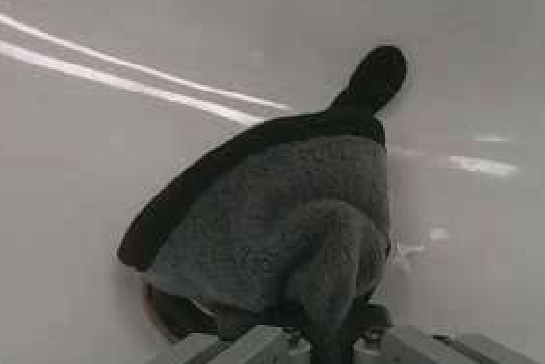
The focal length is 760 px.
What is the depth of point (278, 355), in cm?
15.5
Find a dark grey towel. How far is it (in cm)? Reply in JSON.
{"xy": [270, 226], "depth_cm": 19.1}
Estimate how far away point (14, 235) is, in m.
0.253
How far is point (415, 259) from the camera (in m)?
0.238
